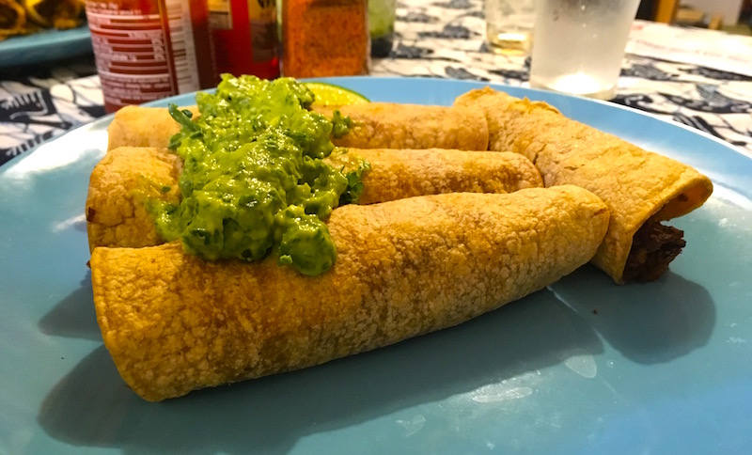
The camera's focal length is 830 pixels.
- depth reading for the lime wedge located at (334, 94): 35 cm
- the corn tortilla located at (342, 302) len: 14 cm
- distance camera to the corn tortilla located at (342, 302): 22 cm
